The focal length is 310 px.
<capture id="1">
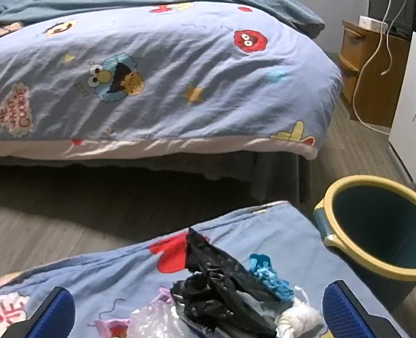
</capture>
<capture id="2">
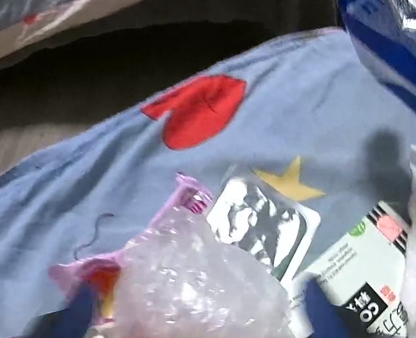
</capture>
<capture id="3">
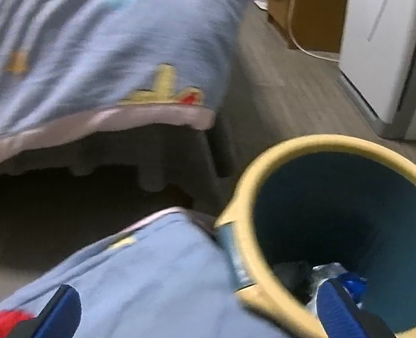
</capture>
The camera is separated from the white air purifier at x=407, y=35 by 603 millimetres.
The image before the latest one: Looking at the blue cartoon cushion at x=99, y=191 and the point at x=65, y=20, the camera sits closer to the blue cartoon cushion at x=99, y=191.
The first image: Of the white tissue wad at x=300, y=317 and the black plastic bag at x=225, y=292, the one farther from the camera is the white tissue wad.
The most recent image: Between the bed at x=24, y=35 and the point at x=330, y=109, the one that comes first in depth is the bed at x=24, y=35.
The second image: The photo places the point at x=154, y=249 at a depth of 128 millimetres.
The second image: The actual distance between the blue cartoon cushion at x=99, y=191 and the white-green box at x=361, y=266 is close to 183 millimetres.
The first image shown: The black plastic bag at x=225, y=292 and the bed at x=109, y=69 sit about 612 millimetres from each other.
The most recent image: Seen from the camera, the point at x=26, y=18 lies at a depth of 331 millimetres.
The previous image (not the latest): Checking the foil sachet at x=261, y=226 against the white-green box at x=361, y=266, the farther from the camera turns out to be the foil sachet.
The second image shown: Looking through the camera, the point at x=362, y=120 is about 239 millimetres away.
